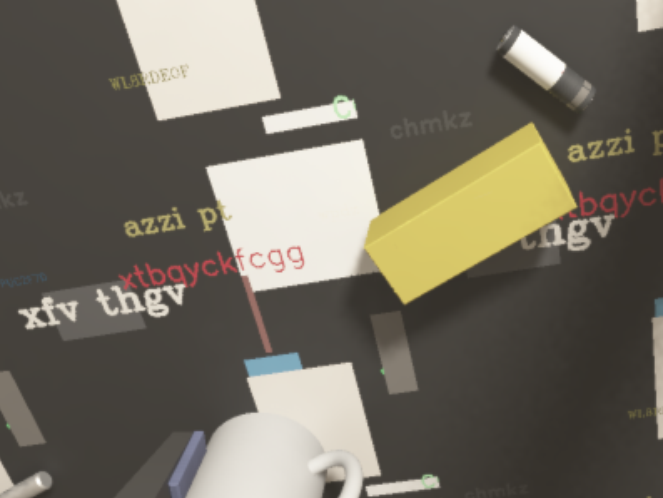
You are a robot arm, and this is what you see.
1. Report the distance the block lies ahead of the fingertips along the gripper's heading.
Around 20.7 cm
2. how far in front of the tool tip is the battery, along the approach
Around 23.1 cm
3. What is the lateral distance, with direction, from the gripper tips to the block?
Right 1.3 cm
4. Aligning with the battery. Lateral correction? Vertical correction?
Right 4.8 cm, then up 4.8 cm
5. Are the gripper and pixel (299, 253) aligned to within 4.4 cm? Return a boolean.
False
6. How far to the left or right of where the gripper is pointing is pixel (137, 209)?
Left 16.3 cm
7. Along the approach vector, what's the offset from the TCP to pixel (299, 253)?
Around 24.8 cm
